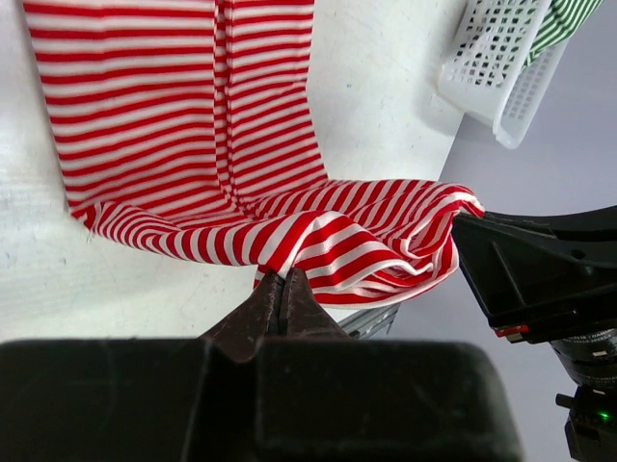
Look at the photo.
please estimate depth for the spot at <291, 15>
Roughly 27.1 centimetres.

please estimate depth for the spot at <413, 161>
Roughly 58.3 centimetres.

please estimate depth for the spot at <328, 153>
Roughly 39.0 centimetres.

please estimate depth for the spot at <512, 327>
Roughly 24.7 centimetres.

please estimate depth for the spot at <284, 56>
Roughly 28.2 centimetres.

